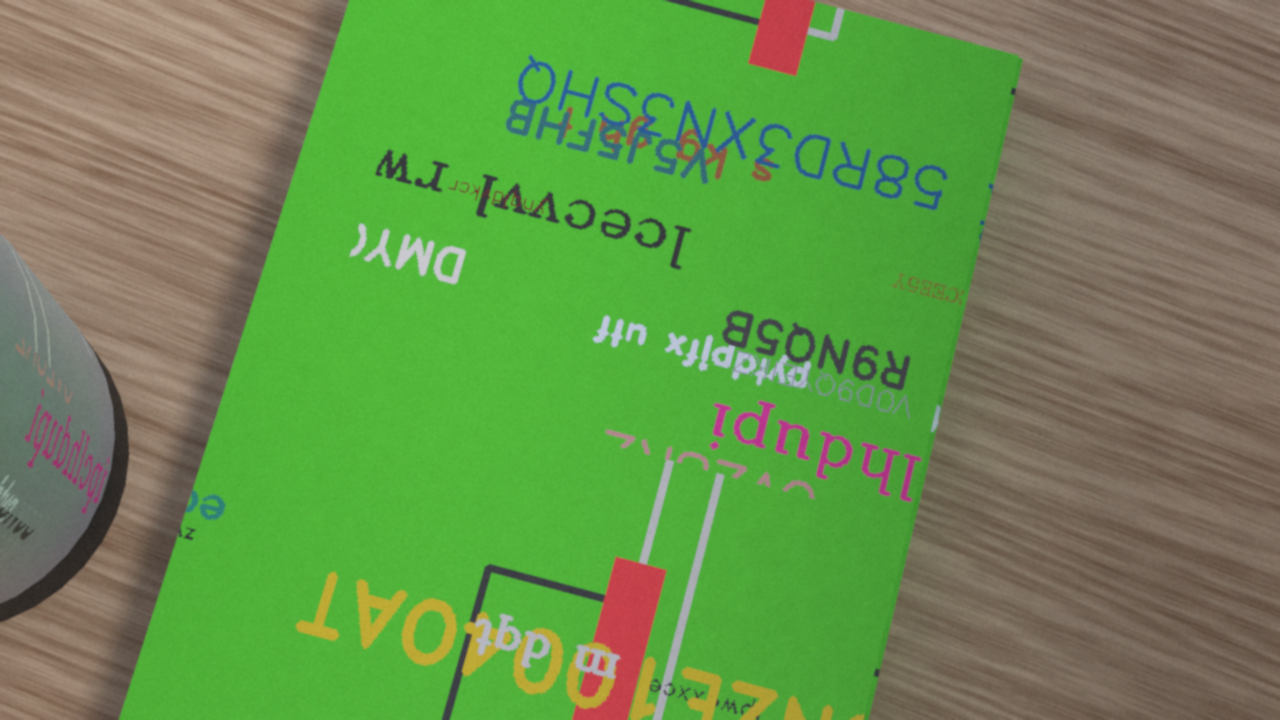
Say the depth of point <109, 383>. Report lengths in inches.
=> 15 inches.
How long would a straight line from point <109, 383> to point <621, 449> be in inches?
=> 4 inches.
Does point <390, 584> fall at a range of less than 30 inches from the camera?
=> Yep.
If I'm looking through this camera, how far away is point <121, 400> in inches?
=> 16 inches.
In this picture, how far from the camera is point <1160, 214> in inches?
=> 17 inches.
